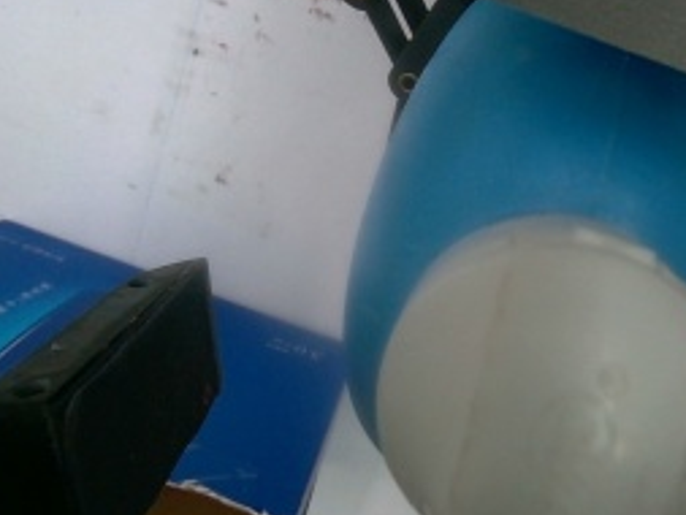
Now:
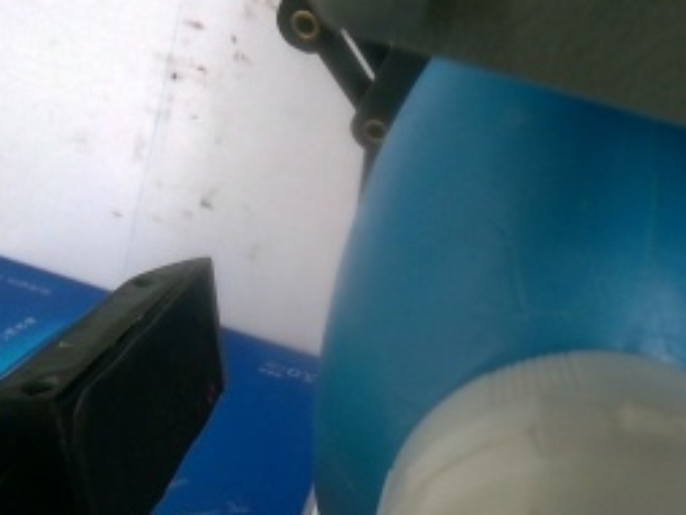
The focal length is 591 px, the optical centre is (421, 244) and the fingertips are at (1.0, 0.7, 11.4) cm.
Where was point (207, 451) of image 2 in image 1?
[217, 419]
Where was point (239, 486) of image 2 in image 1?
[248, 453]
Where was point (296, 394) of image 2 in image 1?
[301, 369]
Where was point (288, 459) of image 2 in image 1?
[295, 430]
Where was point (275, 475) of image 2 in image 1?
[280, 442]
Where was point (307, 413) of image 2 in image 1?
[313, 388]
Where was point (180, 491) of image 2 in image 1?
[193, 456]
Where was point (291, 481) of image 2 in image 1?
[297, 450]
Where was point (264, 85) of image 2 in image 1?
[284, 64]
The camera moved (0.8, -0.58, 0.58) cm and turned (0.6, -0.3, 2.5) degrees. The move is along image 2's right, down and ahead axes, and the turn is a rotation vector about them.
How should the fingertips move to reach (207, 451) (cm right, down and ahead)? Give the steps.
In image 1: (217, 419)
Lens distortion: small
Without the rotation = (217, 419) rotated by (-0.6, 0.3, -2.5) degrees = (228, 434)
Disparity in x = 228 - 207 = 21 px
Pixels from centre = 228 - 421 = -193 px
Depth = (focal length * move right - pixels from centre * move ahead) / disparity = (591 * 0.8 - (-193) * 0.58) / 21 = (472.8 - (-111.94)) / 21 = 584.74 / 21 = 27.8 cm
Right of the camera = (x - centre x) * depth / focal length = (207 - 421) * 27.8 / 591 = -10.1 cm
Down from the camera = (y - centre y) * depth / focal length = (451 - 244) * 27.8 / 591 = 9.7 cm
Offset = (right, down, depth) - fingertips = (-10.1, 9.7, 27.8) - (1.0, 0.7, 11.4) = (-11.1, 9.0, 16.4) cm
Between the fingers? no
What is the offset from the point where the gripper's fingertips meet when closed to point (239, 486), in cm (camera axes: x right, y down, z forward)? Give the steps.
In image 1: (248, 453)
Lens distortion: small
Without the rotation = (248, 453) rotated by (-0.6, 0.3, -2.5) degrees = (260, 467)
Disparity in x = 260 - 239 = 21 px
Pixels from centre = 260 - 421 = -161 px
Depth = (focal length * move right - pixels from centre * move ahead) / disparity = (591 * 0.8 - (-161) * 0.58) / 21 = (472.8 - (-93.38)) / 21 = 566.18 / 21 = 27.0 cm
Right of the camera = (x - centre x) * depth / focal length = (239 - 421) * 27.0 / 591 = -8.3 cm
Down from the camera = (y - centre y) * depth / focal length = (486 - 244) * 27.0 / 591 = 11.1 cm
Offset = (right, down, depth) - fingertips = (-8.3, 11.1, 27.0) - (1.0, 0.7, 11.4) = (-9.3, 10.4, 15.6) cm
Between the fingers? no
